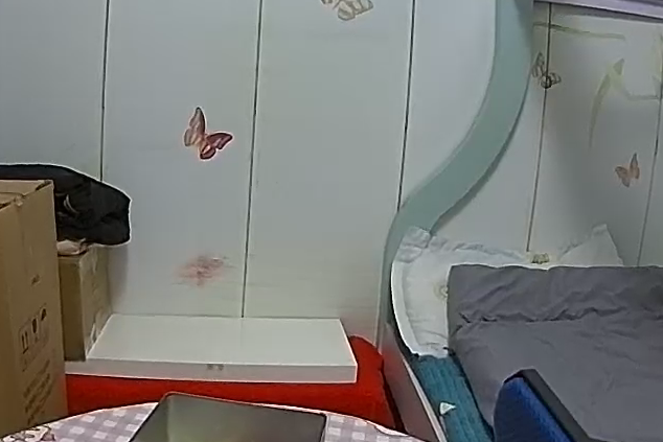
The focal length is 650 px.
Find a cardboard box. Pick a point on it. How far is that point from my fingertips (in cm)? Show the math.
Where the fingertips would meet: at (241, 371), depth: about 12.9 cm
Cardboard box: at (84, 274), depth: about 143.8 cm
Ahead = object depth - fingertip depth = 143.8 - 12.9 = 130.9 cm
Right of the fingertips: about -34.6 cm
Down from the fingertips: about 14.8 cm
Straight-line distance = sqrt(ahead^2 + right^2 + down^2) = sqrt(130.9^2 + (-34.6)^2 + 14.8^2) = 136.2 cm
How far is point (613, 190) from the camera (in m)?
1.643
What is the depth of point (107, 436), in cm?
58.4
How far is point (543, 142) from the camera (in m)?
1.632
